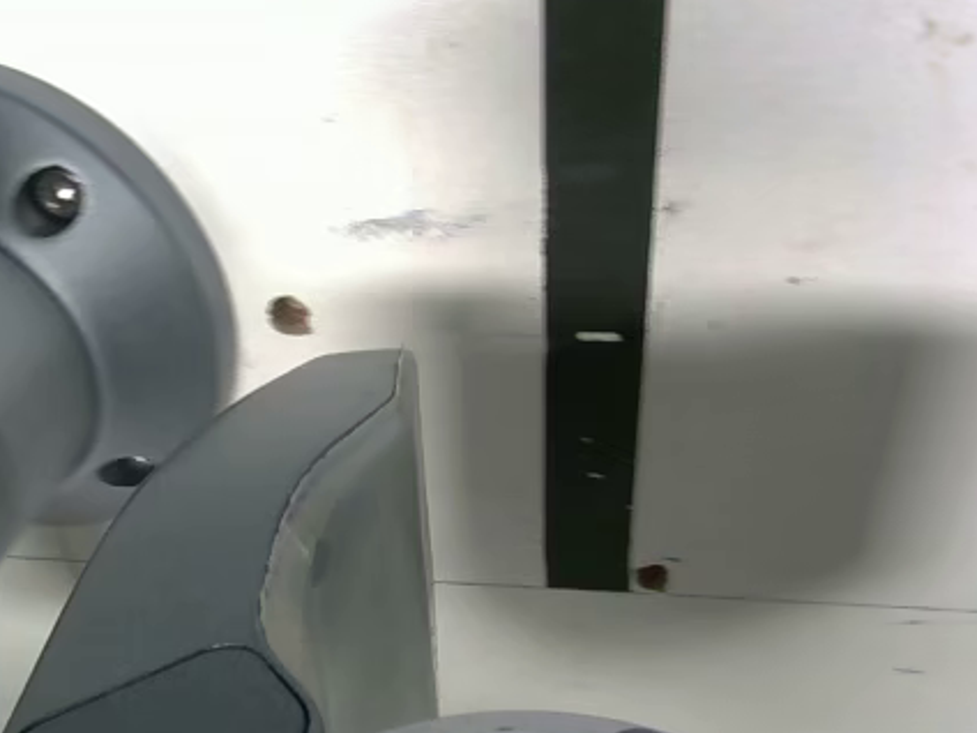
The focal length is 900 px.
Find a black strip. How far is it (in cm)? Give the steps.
Pixel: (602, 233)
Edge pixels: (544, 239), (650, 239)
Span in pixels = 650 - 544 = 106 px
True span: about 1.9 cm
Distance = focal length * true span / span in pixels = 900 * 1.9 / 106 = 16.1 cm
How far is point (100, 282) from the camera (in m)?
0.169
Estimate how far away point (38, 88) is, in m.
0.163
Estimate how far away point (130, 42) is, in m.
0.159
